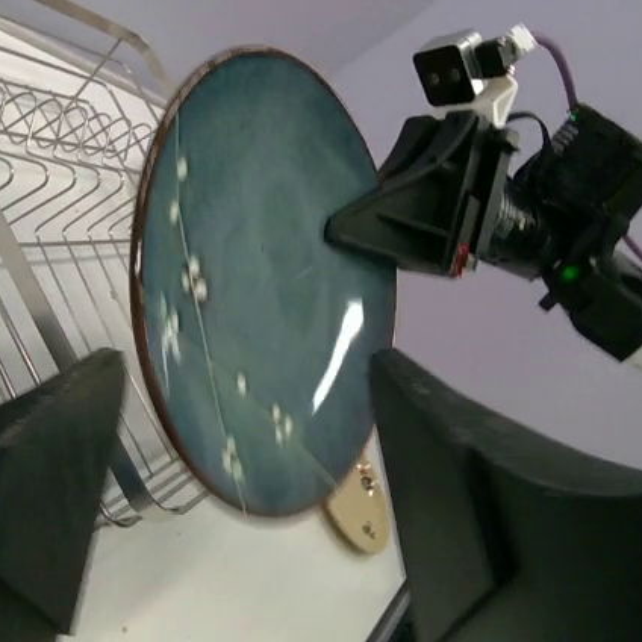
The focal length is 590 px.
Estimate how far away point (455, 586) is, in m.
0.080
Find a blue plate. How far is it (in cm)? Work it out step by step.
Position in the image: (258, 323)
Edge pixels: (263, 49), (263, 515)
Apparent span = 515 - 49 = 466 px
Physical span ≈ 20.1 cm
Distance = focal length * physical span / apparent span = 590 * 20.1 / 466 = 25.4 cm
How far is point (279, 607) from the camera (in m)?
0.499
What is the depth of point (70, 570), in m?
0.108
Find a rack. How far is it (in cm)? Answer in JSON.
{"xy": [6, 149], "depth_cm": 51.4}
